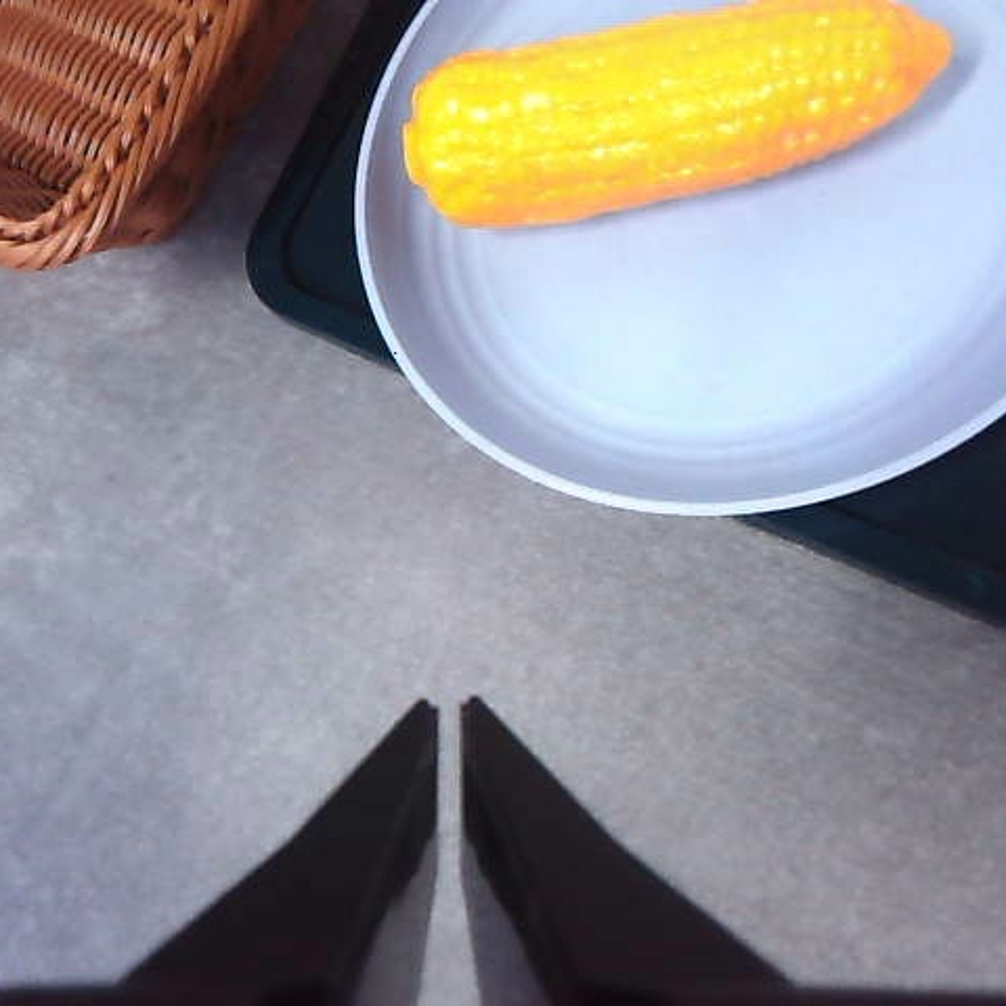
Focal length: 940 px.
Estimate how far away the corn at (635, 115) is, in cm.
23.5
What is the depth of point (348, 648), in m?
0.281
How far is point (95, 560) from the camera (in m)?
0.316
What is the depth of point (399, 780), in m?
0.096
